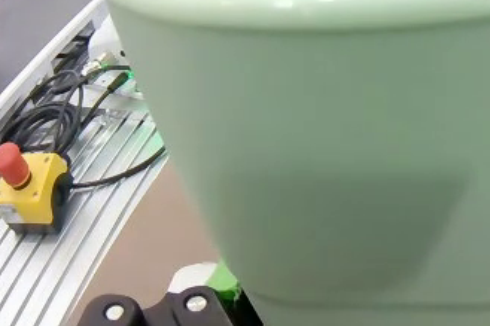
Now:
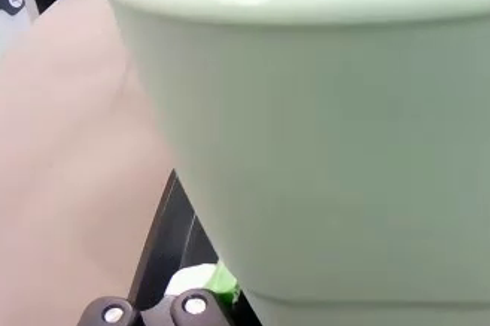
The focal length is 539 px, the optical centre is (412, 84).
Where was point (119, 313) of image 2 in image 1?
on the gripper
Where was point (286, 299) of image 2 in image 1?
on the gripper
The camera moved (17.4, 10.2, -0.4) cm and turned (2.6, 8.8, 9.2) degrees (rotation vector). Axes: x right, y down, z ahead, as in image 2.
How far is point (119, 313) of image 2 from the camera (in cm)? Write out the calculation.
Match in image 1: it moves with the camera, so can't triangulate
Estimated depth ≈ 8.6 cm
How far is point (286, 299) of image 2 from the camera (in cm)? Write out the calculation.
Match in image 1: it moves with the camera, so can't triangulate
Estimated depth ≈ 7.9 cm
